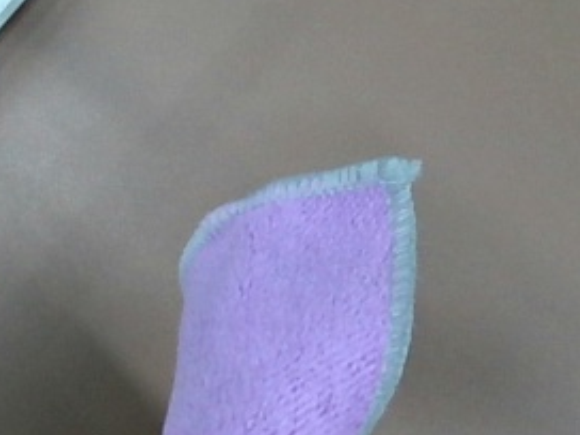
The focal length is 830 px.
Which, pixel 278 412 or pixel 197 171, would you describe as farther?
pixel 197 171

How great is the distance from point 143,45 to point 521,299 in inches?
10.41

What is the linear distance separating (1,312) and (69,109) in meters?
0.129

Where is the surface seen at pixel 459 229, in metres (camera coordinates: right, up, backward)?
(0.092, -0.008, -0.467)

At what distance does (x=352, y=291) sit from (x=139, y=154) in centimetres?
33.1

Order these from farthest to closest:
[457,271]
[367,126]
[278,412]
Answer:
[367,126] > [457,271] > [278,412]

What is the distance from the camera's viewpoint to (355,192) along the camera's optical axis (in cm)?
18.2

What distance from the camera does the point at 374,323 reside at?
17.5 centimetres

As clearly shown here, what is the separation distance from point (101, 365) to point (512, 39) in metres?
0.300

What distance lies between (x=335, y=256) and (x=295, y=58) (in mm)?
343

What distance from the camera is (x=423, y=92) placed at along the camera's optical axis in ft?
1.626

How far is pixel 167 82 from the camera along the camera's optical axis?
50.2 cm

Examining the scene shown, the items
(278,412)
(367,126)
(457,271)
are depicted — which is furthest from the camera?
(367,126)

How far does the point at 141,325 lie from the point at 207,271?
0.901 ft

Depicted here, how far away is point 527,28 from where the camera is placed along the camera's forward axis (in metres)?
0.508

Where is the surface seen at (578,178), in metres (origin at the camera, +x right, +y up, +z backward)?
(0.158, 0.020, -0.476)

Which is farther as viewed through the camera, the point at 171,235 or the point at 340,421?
the point at 171,235

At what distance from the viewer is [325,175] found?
186mm

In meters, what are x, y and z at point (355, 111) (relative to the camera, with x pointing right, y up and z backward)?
(0.036, 0.059, -0.492)

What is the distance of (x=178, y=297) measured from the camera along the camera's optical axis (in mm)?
455

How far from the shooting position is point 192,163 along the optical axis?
483 millimetres

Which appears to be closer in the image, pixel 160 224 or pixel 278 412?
pixel 278 412

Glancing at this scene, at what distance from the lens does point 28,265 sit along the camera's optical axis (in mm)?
463
